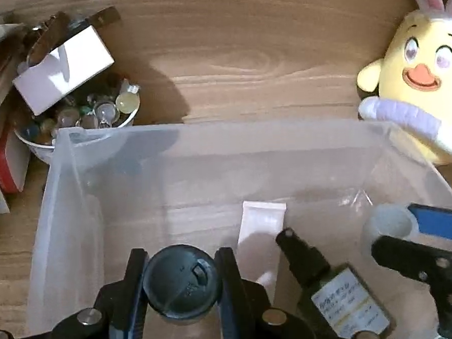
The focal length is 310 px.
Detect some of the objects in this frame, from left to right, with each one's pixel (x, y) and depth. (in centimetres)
- white bowl: [44, 153], 21.7 cm
- white small box: [84, 55], 20.1 cm
- black spray bottle: [336, 300], 14.0 cm

